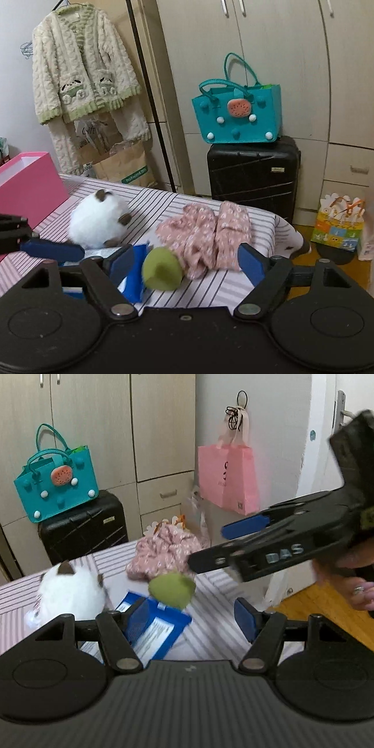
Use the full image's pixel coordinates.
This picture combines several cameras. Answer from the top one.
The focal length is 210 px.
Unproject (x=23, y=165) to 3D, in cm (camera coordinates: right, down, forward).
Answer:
(-44.3, -6.6, 45.2)

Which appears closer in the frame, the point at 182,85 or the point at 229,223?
the point at 229,223

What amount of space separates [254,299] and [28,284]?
8.3cm

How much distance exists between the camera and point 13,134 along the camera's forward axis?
1.106 meters

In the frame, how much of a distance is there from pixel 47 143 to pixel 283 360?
1739 millimetres

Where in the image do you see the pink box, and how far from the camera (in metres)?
(15, 184), 0.294 metres

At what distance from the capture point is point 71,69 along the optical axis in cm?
80.6

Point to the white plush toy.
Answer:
(99, 222)

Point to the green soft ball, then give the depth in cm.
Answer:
(162, 273), 18.5 cm

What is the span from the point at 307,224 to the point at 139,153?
103.5cm

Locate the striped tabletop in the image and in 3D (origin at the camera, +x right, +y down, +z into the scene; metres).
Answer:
[217, 290], at (0.030, 0.101, 0.189)

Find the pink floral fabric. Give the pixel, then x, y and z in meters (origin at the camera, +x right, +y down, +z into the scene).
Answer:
(205, 233), at (0.018, 0.044, 0.201)

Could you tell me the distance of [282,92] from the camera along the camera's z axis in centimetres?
74.5

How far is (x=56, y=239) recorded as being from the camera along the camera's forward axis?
29.6cm

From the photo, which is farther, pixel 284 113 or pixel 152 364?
pixel 284 113

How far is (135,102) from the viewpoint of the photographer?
1170mm

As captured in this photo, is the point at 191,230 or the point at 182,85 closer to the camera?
the point at 191,230

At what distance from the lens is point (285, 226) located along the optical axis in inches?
11.65

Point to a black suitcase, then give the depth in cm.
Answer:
(251, 173), 75.8 cm

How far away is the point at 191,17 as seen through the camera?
0.712m

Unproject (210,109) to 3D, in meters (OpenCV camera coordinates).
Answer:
(0.086, -0.287, 0.751)

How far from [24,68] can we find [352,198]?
85.26 inches

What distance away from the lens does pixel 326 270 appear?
0.236ft
